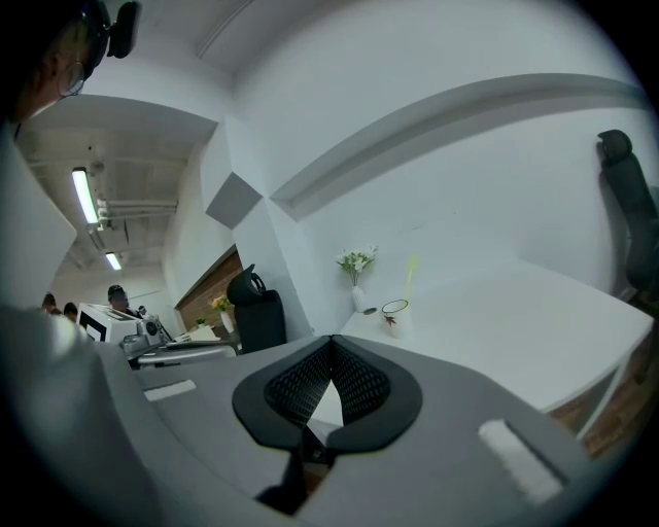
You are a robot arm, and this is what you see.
What's the distance from my viewpoint to the spot at pixel x=285, y=219 in m? Tell me briefly. From the viewpoint of this photo, the spot at pixel x=285, y=219 is 0.831 metres away.
How far is the cup from where the picture was taken in m? Tell me briefly. It may not be in the frame, in which case answer 'unknown'. The camera sees the cup at a depth of 0.384 metres.
